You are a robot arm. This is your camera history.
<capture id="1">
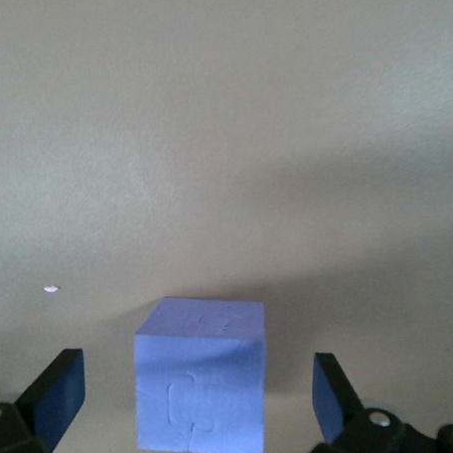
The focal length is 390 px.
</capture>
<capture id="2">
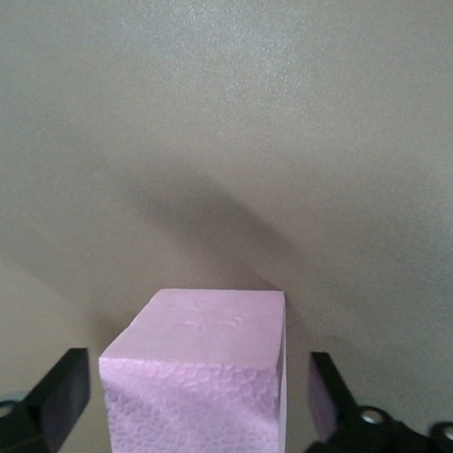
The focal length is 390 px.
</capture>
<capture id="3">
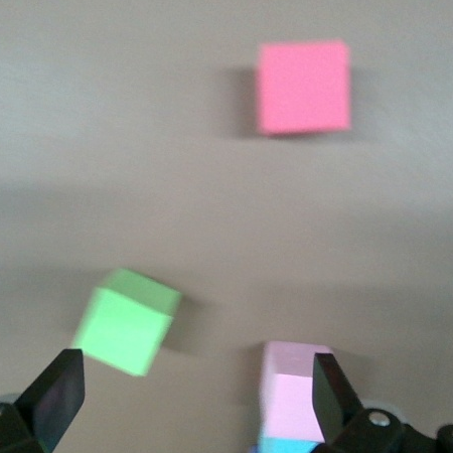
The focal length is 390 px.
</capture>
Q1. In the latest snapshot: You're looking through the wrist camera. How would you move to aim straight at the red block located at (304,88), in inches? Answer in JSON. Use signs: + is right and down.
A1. {"right_in": 2.7, "down_in": -5.9}

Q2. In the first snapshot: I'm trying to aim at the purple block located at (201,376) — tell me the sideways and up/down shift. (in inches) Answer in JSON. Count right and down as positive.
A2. {"right_in": 0.0, "down_in": 0.2}

